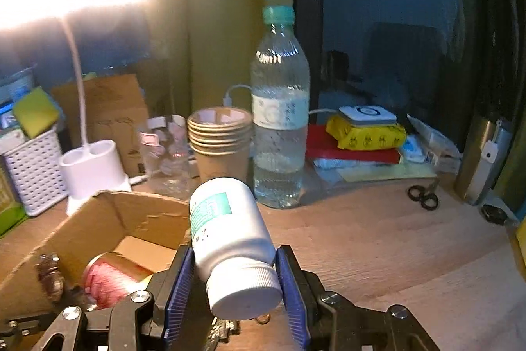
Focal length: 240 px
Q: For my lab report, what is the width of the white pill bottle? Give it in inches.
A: 1.5
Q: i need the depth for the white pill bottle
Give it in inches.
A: 4.2
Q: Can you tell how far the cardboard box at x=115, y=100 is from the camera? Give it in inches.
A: 11.4
